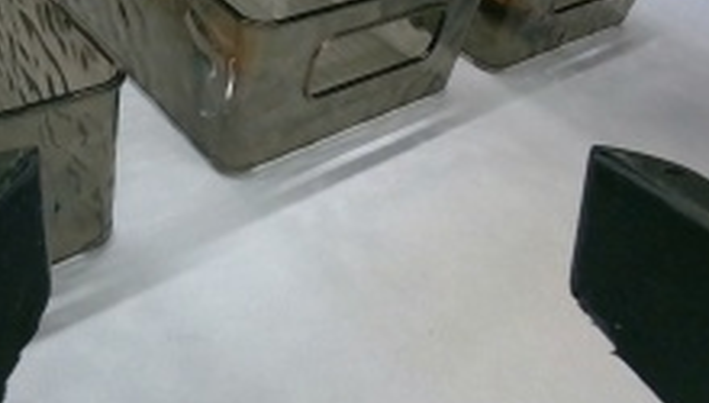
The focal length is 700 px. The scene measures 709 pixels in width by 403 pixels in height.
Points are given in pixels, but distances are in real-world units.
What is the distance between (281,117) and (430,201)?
0.249 feet

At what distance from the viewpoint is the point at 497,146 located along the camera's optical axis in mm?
358

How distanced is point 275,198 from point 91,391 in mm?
112

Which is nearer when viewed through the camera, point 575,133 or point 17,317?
point 17,317

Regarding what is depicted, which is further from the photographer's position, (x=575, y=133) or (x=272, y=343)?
(x=575, y=133)

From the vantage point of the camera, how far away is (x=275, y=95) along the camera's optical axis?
0.28m

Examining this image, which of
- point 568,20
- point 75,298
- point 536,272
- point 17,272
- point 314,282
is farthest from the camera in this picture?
point 568,20

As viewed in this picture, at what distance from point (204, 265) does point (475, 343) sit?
102mm

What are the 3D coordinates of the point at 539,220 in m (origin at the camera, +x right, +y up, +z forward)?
(0.080, -0.008, 0.324)

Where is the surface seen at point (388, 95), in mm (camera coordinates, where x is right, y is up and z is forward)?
(16, 52, 343)

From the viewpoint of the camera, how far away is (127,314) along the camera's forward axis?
0.23 meters

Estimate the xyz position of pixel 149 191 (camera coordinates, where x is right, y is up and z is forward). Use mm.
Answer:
(-83, 4, 277)

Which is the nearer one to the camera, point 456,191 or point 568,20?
point 456,191

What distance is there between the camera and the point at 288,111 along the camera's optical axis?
0.951 feet

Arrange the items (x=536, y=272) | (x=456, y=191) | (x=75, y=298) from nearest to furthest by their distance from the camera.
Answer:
(x=75, y=298) → (x=536, y=272) → (x=456, y=191)

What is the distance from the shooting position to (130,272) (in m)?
0.25

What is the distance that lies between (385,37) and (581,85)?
0.386 feet

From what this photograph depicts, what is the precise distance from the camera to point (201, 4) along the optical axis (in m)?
0.26

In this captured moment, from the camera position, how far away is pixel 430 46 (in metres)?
0.34

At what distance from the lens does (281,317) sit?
0.823ft

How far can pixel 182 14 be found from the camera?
27.0 centimetres

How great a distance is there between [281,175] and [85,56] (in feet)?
0.35

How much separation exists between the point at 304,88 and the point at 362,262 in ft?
0.24
